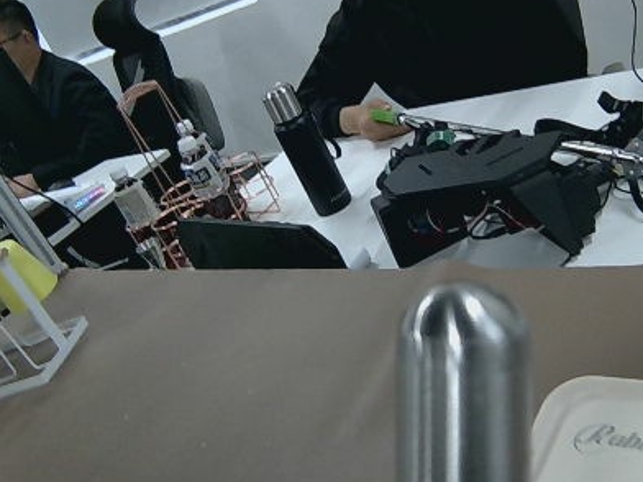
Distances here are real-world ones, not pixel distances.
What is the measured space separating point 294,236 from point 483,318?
91.9 centimetres

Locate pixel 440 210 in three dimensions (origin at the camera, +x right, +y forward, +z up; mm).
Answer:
(166, 1047, 42)

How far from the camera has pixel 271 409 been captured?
765mm

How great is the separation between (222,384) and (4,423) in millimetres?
339

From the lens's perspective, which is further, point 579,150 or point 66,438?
point 579,150

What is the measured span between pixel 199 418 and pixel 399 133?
2.871ft

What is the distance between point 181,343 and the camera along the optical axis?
97.0 cm

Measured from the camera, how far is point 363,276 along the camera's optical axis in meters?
0.904

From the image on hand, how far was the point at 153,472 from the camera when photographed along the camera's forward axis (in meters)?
0.769

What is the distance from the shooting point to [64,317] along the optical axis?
122.1cm

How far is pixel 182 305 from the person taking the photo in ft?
3.481

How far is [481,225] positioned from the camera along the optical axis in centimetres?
107.7

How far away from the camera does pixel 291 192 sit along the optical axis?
5.090 ft

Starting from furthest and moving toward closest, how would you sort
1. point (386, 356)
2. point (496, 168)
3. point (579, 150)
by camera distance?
point (579, 150)
point (496, 168)
point (386, 356)

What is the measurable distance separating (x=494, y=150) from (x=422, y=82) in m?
0.755

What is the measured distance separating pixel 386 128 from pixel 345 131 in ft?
0.524

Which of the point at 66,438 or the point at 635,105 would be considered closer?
the point at 66,438

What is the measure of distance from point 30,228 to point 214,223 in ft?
1.286

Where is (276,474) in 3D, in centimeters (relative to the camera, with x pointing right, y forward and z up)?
(-3.8, 68.1, -20.2)

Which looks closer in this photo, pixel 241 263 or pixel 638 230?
pixel 638 230

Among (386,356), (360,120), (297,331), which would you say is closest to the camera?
(386,356)

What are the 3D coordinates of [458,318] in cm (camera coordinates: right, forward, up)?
(1.8, 10.1, -1.0)

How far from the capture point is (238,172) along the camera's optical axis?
4.998ft
